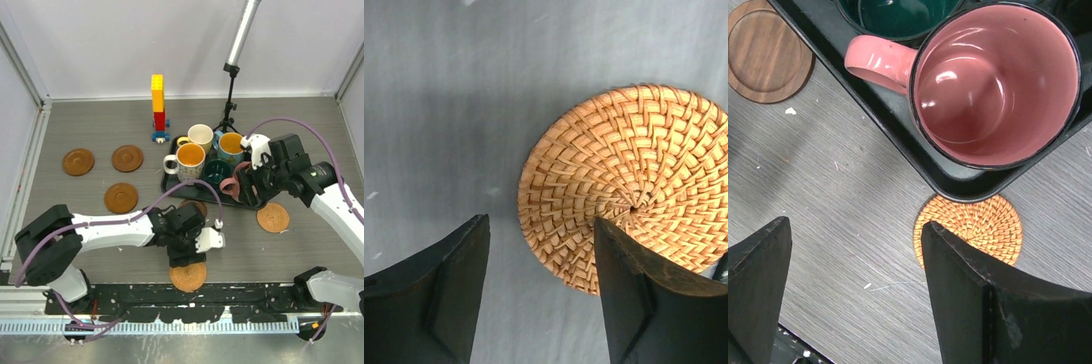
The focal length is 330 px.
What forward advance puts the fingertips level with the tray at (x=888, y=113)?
153 millimeters.
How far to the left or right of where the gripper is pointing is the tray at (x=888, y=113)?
Right by 27 millimeters.
